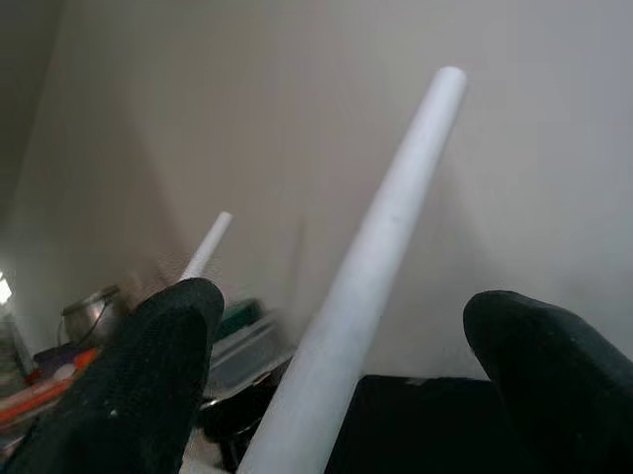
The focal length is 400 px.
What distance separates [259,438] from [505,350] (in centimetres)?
6.3

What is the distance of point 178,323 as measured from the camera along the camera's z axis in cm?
7.6

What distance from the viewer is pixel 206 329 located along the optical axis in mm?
83

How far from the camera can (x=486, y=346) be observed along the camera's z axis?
9.3 centimetres

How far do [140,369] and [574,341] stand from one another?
0.073 m

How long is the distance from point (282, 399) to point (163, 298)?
1.77 inches

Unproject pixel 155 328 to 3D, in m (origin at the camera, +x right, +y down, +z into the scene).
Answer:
(-0.030, 0.016, 0.072)

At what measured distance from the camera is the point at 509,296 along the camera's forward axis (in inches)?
3.79

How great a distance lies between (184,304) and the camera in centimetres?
8.1

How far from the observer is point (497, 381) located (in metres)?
0.088

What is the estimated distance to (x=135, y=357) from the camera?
0.066 metres

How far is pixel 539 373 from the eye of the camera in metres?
0.073

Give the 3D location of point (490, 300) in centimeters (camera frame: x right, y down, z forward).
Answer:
(4.2, 1.6, 10.0)

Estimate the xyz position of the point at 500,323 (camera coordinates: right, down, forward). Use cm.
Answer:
(3.9, 1.9, 8.8)

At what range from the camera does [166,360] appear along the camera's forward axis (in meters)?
0.069
